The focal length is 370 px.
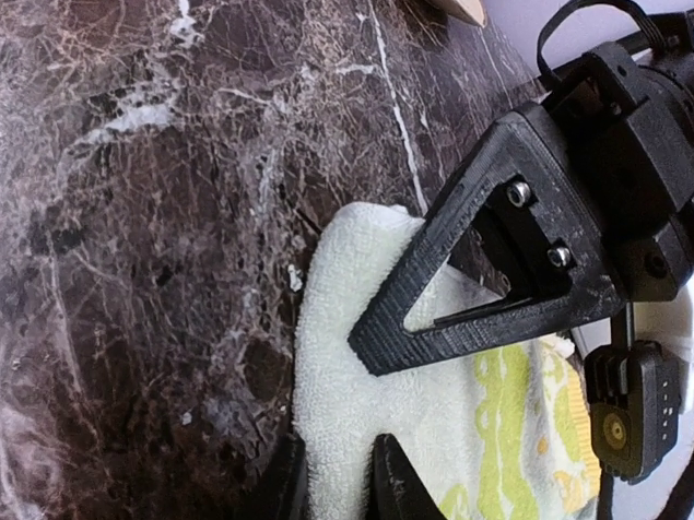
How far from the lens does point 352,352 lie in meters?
0.103

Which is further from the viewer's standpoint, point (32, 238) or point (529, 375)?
point (529, 375)

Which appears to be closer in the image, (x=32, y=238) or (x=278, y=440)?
(x=32, y=238)

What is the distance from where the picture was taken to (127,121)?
84mm

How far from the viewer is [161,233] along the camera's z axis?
3.38 inches

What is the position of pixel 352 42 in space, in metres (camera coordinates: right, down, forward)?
(0.003, -0.111, 0.169)

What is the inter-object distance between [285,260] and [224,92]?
5.9cm

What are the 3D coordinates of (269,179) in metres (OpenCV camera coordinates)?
(-0.024, -0.025, 0.114)

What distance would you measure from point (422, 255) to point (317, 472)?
6.4 centimetres

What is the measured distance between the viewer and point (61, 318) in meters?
0.065

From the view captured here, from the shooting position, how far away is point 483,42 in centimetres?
37.1

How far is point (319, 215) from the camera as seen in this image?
0.410 ft

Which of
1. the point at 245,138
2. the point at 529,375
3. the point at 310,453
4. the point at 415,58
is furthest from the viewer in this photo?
the point at 415,58

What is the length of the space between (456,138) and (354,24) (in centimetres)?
9.3

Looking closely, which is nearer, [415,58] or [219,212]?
[219,212]

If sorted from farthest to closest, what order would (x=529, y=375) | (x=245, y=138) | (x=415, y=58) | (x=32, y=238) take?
(x=415, y=58) > (x=529, y=375) > (x=245, y=138) > (x=32, y=238)

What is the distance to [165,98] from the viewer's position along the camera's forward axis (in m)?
0.094

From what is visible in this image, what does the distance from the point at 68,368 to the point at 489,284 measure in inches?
7.71

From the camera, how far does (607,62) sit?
0.068 metres

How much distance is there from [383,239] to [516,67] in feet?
1.691

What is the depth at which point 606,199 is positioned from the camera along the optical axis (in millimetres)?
88

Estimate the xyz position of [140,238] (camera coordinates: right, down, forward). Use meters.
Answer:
(-0.050, -0.005, 0.082)
